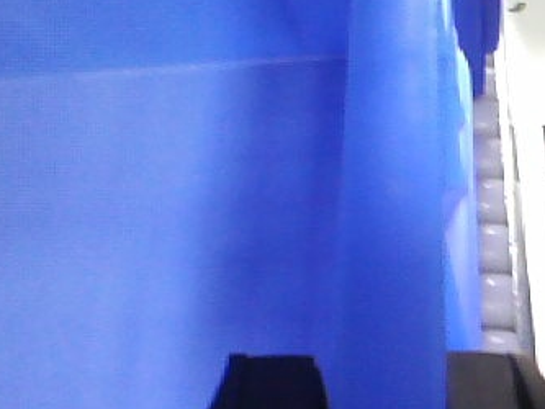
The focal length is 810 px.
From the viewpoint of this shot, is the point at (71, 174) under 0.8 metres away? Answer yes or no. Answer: yes
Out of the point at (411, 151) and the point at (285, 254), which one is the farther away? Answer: the point at (285, 254)
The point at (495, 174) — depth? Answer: 0.425 metres
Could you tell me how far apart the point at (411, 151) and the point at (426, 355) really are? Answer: 0.045 metres
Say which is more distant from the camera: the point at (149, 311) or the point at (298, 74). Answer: the point at (298, 74)
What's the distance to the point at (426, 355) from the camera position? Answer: 0.100 metres
